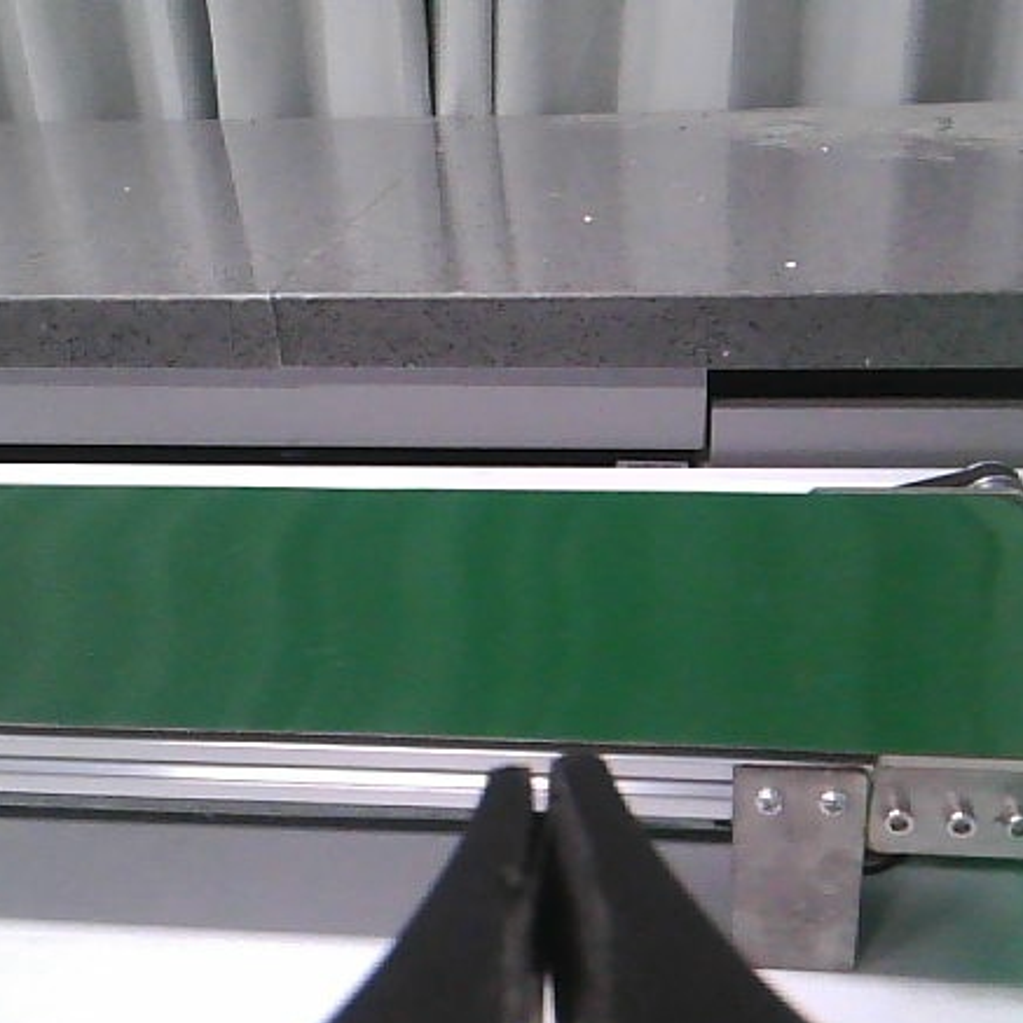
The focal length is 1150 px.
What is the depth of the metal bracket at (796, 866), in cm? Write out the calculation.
Physical size ≈ 3.3 cm
Opposite edges: (733, 866), (862, 866)
Size in pixels = 862 − 733 = 129 px
Distance from the camera = focal length × physical size / size in pixels = 1150 × 3.3 / 129 = 29.4 cm
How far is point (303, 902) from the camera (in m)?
0.348
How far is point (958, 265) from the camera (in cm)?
58.1
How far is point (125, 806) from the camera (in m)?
0.322
